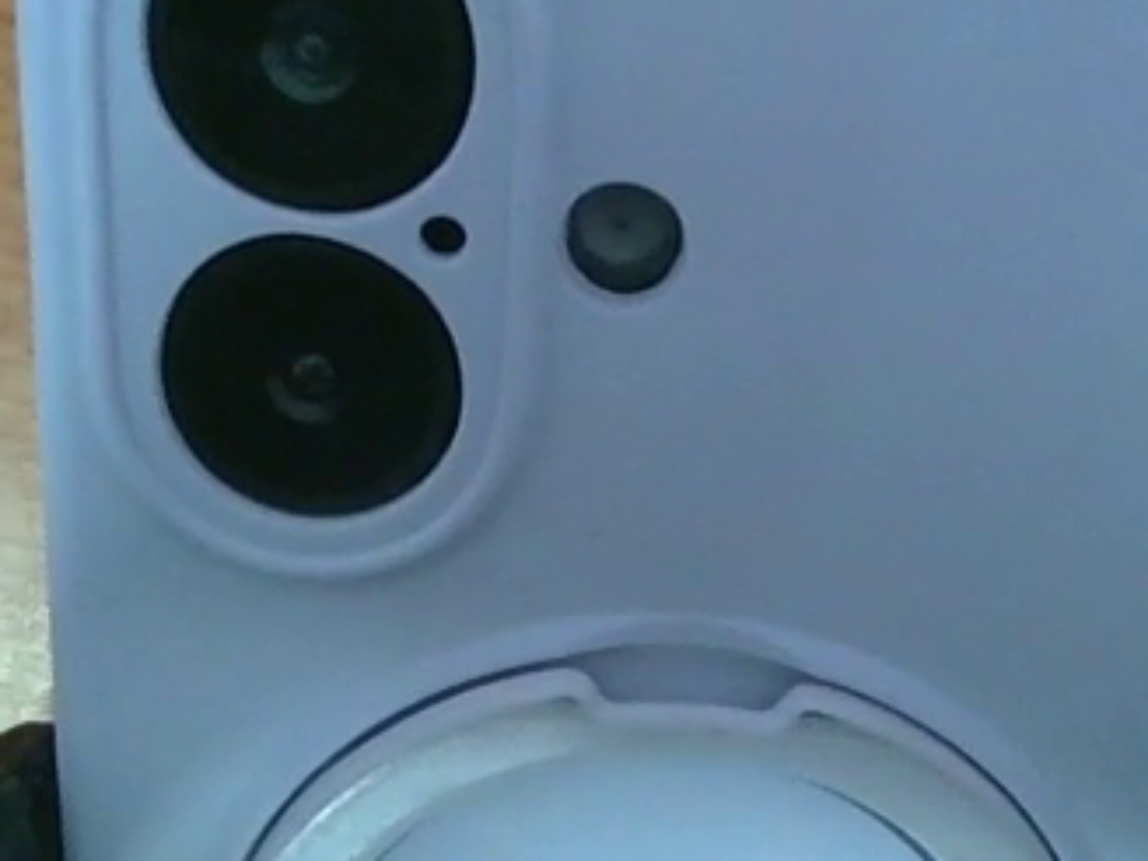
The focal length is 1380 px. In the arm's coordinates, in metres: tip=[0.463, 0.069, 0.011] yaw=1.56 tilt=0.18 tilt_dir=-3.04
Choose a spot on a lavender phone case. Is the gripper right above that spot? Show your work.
Lavender phone case: pixel (726, 407)
Going straight down, the gripper lands at: (674, 796)
Error right in the image ≈ 0.004 m
Error up in the image ≈ 0.033 m
Image right, in the arm's axes = (cos(yaw), sin(yaw)) = (cos(1.56), sin(1.56)) = (0.011, 1.000)
Image up, in the arm's axes = (-sin(yaw), cos(yaw)) = (-1.000, 0.011)
Move = error right × image right + error up × image up = 0.004 × (0.011, 1.000) + 0.033 × (-1.000, 0.011) = (-0.033, 0.004) m
Target = tip + move = (0.463, 0.069) + (-0.033, 0.004) = (0.430, 0.073) m
Distance to move = √((-0.033)² + 0.004²) = 0.033 m
Lined up (within 0.02 m)? 0.033 ≥ 0.02, so no
